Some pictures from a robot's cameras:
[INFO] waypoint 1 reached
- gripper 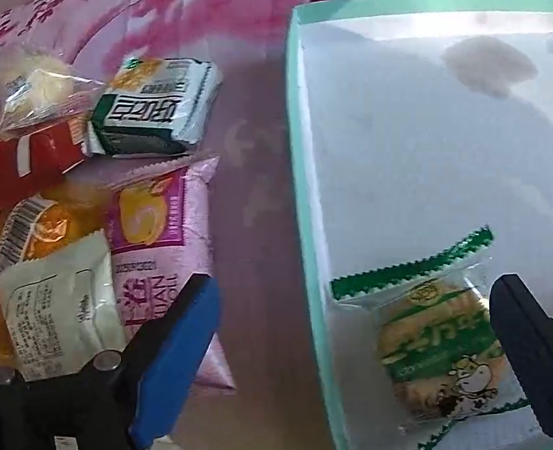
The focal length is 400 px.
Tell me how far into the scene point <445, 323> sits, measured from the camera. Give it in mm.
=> 129 millimeters
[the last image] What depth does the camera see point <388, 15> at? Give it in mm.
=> 194 millimeters
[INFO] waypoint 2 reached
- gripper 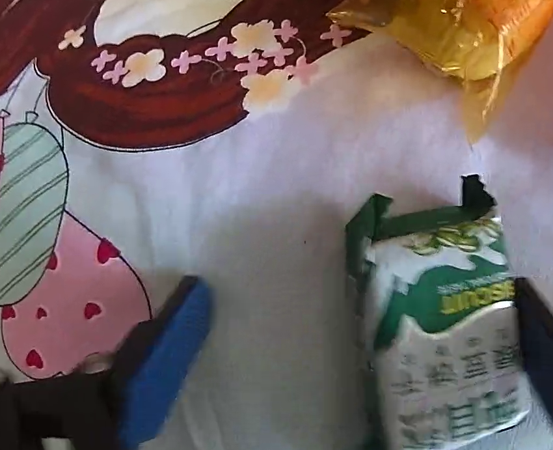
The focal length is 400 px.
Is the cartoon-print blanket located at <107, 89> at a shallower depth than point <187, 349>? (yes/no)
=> no
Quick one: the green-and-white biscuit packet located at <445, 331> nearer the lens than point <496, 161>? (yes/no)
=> yes
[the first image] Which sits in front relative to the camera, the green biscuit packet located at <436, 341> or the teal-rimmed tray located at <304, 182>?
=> the green biscuit packet
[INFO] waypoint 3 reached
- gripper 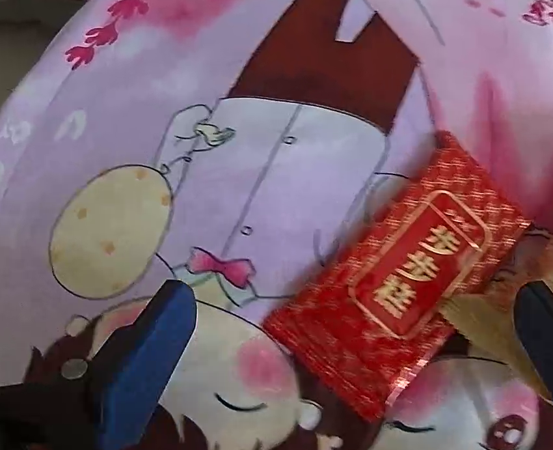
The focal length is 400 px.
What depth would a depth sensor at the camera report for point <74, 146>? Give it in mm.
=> 189 millimeters
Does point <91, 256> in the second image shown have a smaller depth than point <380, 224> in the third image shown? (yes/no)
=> yes
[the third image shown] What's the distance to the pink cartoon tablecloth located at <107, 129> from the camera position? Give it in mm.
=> 189 millimeters
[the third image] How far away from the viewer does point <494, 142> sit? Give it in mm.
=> 168 millimeters
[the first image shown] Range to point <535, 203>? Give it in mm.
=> 158 millimeters
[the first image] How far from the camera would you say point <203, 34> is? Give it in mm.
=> 240 millimeters
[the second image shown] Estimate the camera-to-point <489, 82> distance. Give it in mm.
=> 95 millimeters
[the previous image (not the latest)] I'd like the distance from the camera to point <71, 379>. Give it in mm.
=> 75 millimeters
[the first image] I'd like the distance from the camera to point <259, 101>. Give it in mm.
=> 211 millimeters
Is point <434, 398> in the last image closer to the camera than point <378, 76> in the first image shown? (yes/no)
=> yes
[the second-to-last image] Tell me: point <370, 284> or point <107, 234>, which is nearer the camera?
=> point <370, 284>
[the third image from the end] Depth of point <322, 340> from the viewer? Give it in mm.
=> 135 millimeters
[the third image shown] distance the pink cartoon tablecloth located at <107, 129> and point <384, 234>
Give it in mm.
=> 144 millimeters
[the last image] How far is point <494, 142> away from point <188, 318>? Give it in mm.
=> 155 millimeters
